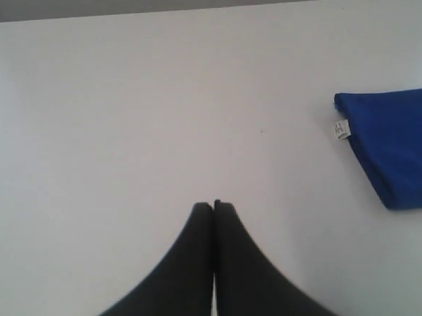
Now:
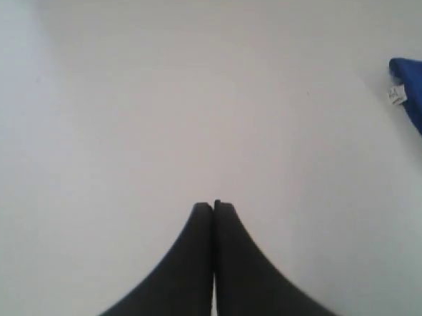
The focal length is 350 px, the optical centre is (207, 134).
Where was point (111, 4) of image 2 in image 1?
[68, 35]
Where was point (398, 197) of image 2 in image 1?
[343, 235]
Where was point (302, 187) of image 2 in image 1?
[259, 231]
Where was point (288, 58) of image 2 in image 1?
[244, 92]
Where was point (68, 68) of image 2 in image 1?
[28, 112]
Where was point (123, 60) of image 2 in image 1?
[85, 101]
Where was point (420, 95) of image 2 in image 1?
[362, 131]
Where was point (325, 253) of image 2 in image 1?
hidden
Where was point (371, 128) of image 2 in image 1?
[320, 164]
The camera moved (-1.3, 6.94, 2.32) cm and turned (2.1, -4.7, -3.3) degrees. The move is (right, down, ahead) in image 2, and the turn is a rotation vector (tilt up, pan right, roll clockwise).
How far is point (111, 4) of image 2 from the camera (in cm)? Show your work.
In image 1: (68, 35)
Lens distortion: small
Without the rotation = (68, 35) rotated by (-2.1, 4.7, 3.3) degrees = (107, 45)
Shift in y = 45 - 4 = 41 px
Pixels from centre = 45 - 134 = -89 px
Depth = (focal length × move down - pixels from centre × move ahead) / shift = (350 × 6.94 - (-89) × 2.32) / 41 = (2429 - (-206.48)) / 41 = 2635.48 / 41 = 64.3 cm
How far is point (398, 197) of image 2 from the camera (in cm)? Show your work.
In image 1: (343, 235)
Lens distortion: small
Without the rotation = (343, 235) rotated by (-2.1, 4.7, 3.3) degrees = (372, 262)
Shift in y = 262 - 197 = 65 px
Pixels from centre = 262 - 134 = 128 px
Depth = (focal length × move down - pixels from centre × move ahead) / shift = (350 × 6.94 - 128 × 2.32) / 65 = (2429 - 296.96) / 65 = 2132.04 / 65 = 32.8 cm
